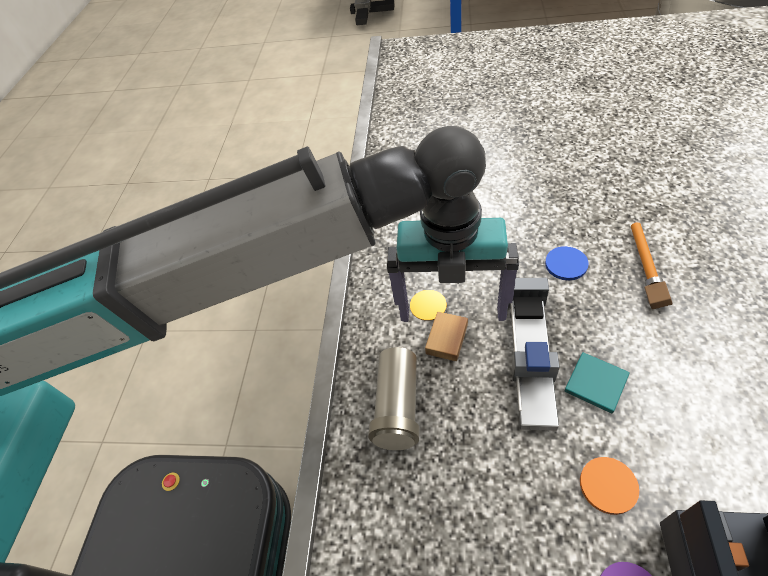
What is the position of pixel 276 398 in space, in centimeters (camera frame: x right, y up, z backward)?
(-37.6, -38.6, -177.0)

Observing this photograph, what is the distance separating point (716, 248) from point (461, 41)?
835 mm

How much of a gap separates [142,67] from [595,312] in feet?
11.63

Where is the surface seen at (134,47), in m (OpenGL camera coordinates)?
(-1.748, 1.685, -3.547)

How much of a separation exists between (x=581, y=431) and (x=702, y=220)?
1.511 ft

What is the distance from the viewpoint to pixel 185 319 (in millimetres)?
2031

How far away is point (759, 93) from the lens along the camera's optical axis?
1.05 metres

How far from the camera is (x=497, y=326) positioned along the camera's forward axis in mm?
795

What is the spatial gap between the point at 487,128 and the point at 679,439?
714mm

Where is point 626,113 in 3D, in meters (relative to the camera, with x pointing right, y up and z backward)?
(0.512, 0.368, -1.069)

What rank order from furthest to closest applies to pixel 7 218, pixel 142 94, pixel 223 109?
1. pixel 142 94
2. pixel 223 109
3. pixel 7 218

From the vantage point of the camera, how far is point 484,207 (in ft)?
3.13

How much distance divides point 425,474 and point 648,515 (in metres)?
0.27

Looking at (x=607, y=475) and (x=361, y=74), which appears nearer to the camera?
(x=607, y=475)

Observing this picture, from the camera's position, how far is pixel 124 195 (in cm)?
255.9

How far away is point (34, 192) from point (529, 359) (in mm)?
2904

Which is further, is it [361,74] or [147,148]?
[361,74]

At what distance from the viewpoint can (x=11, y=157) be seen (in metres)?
2.90

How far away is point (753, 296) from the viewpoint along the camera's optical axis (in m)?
0.77

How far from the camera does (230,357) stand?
1896 mm

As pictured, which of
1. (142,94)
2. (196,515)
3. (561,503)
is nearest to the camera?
(561,503)

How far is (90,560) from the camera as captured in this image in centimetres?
126.1

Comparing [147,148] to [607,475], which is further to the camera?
[147,148]
